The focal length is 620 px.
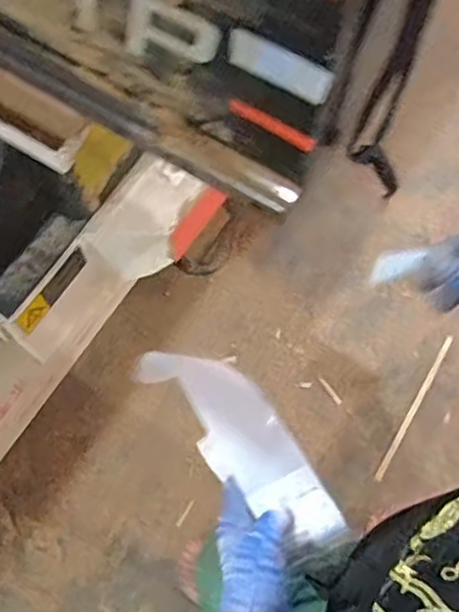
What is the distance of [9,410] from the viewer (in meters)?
0.99

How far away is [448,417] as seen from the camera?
1364 millimetres

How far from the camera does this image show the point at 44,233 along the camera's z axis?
726 millimetres

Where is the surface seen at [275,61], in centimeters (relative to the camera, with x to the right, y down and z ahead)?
(2.2, -13.2, 34.3)

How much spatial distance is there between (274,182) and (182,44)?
0.363ft

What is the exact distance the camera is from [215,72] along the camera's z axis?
1.231ft

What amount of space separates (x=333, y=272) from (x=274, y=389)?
11.69 inches

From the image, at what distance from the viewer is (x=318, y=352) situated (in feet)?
4.57

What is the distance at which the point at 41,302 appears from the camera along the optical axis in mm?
739

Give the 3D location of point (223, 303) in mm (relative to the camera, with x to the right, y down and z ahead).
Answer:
(-22, -5, 1389)

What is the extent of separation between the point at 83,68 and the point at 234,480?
1.149ft

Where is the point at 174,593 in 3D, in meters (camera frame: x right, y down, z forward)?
(-0.118, 0.586, 1.249)

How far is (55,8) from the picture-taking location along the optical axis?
40.8cm

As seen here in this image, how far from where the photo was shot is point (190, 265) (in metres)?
1.38

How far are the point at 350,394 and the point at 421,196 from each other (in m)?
0.48

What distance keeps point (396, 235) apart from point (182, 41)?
1148 mm

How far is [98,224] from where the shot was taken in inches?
30.54
